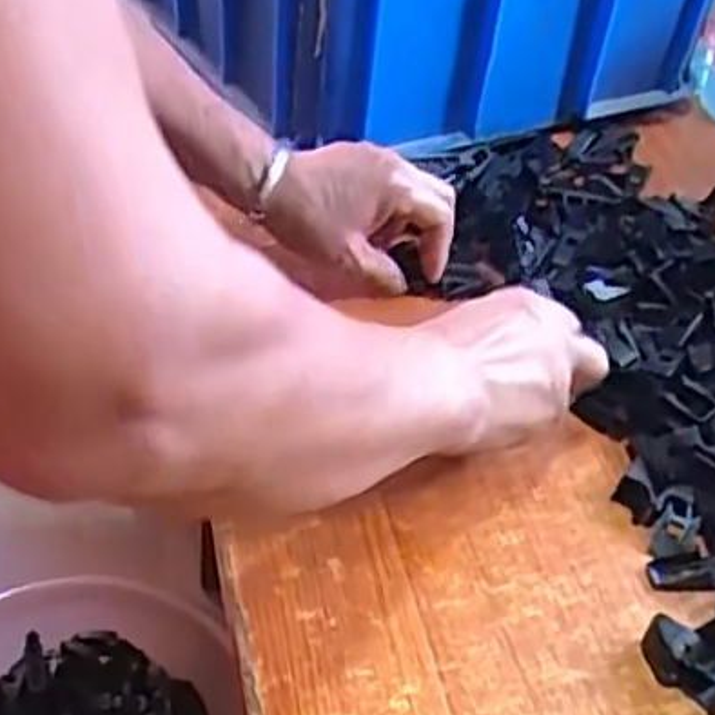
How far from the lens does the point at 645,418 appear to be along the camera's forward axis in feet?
1.95

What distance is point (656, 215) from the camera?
0.74 m

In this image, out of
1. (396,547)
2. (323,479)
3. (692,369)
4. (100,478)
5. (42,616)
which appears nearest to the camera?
(100,478)

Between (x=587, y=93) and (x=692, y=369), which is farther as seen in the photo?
(x=587, y=93)

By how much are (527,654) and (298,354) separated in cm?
24.4

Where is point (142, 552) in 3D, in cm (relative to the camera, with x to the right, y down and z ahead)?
(-26.6, 24.1, 124.5)

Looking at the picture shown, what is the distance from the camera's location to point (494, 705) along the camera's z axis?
0.46 metres

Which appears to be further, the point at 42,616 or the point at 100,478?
the point at 42,616

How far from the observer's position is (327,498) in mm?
359

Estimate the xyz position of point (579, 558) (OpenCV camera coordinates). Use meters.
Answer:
(0.114, 0.104, 0.529)

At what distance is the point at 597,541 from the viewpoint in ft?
1.77

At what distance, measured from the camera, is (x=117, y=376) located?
24.3 cm

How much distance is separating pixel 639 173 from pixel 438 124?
0.17m

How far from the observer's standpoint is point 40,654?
1012 mm

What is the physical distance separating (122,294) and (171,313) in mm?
17

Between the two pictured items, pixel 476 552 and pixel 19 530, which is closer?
pixel 476 552

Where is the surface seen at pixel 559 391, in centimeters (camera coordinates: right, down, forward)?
(9.9, 1.7, 51.2)

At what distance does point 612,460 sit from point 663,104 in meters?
0.41

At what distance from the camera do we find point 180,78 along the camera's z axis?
0.54 metres

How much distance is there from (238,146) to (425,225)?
0.428ft

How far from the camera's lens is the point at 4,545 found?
122.3 cm

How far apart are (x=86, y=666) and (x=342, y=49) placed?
664 millimetres

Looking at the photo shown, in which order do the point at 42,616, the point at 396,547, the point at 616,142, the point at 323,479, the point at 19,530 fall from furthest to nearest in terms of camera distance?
the point at 19,530, the point at 42,616, the point at 616,142, the point at 396,547, the point at 323,479
